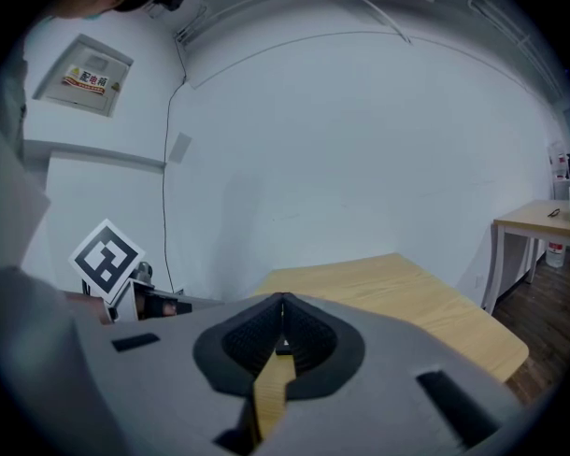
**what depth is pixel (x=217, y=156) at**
It's about 699 mm away.

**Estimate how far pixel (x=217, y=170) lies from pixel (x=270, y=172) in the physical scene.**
I'd say 324 mm.

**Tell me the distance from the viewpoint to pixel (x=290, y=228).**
Depth: 638 mm.

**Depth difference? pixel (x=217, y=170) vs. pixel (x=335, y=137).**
Something like 168 mm.

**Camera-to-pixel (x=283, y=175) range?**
619 mm, roughly.

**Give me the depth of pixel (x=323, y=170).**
It's 572 mm away.

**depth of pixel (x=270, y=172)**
Close to 633 mm.

